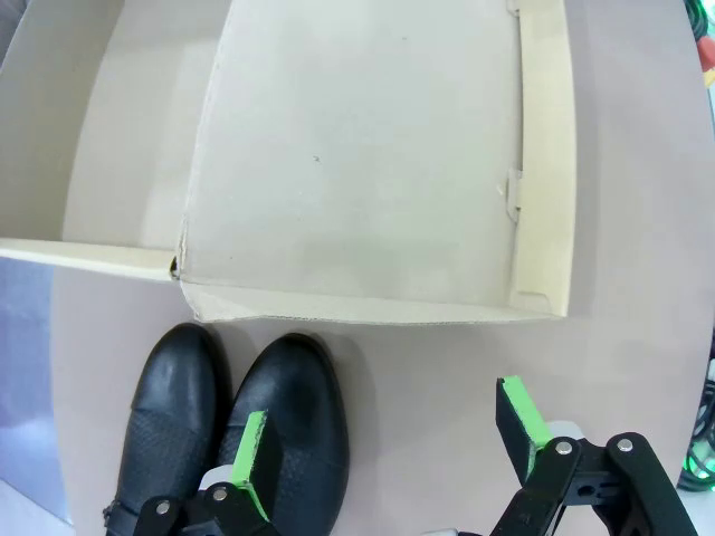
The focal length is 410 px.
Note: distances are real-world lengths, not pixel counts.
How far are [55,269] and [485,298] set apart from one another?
1.235 feet

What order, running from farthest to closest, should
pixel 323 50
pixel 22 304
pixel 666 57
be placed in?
pixel 22 304
pixel 666 57
pixel 323 50

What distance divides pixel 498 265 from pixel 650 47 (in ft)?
0.863

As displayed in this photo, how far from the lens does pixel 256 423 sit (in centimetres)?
12.9

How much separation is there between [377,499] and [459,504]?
0.210 feet

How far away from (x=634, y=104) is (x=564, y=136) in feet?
0.354

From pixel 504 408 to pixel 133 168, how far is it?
32.3cm

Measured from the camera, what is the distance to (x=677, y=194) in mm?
257

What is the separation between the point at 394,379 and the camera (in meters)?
0.278

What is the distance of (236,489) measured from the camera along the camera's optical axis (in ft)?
0.324

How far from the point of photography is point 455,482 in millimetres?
272

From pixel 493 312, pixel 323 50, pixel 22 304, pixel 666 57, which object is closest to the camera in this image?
pixel 323 50

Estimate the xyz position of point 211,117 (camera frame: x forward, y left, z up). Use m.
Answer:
(0.165, 0.067, 0.071)

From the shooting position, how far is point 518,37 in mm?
270

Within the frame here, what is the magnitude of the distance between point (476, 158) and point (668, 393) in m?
0.249

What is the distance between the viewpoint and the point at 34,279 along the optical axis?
0.314 meters

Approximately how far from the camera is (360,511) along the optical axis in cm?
27.9

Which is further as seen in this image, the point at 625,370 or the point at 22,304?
the point at 22,304

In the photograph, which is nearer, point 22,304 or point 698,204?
point 698,204

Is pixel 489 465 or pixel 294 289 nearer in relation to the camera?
pixel 294 289

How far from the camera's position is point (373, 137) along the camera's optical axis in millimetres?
203

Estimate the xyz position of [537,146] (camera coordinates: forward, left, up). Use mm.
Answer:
(255, -124, 89)

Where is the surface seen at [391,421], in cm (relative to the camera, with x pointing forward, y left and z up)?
(27.8, -2.2, -10.5)
